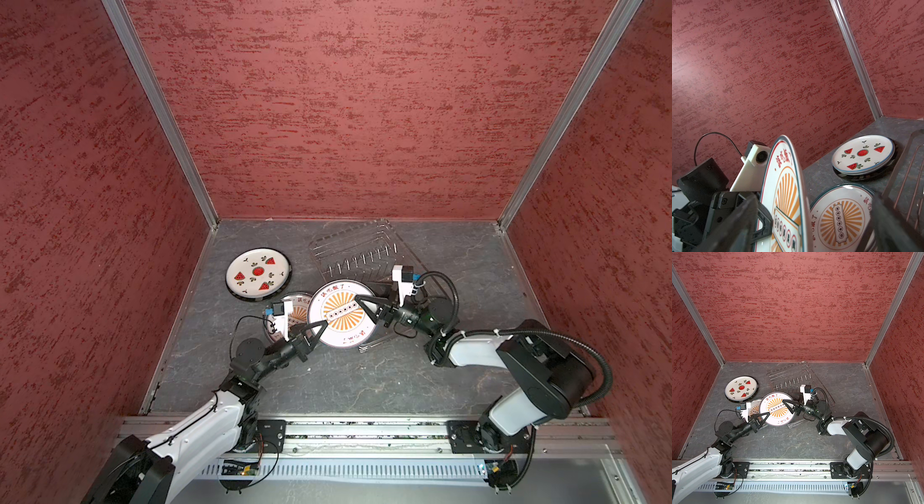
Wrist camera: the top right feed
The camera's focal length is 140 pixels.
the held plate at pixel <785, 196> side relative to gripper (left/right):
left
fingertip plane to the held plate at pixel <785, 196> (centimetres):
3.8
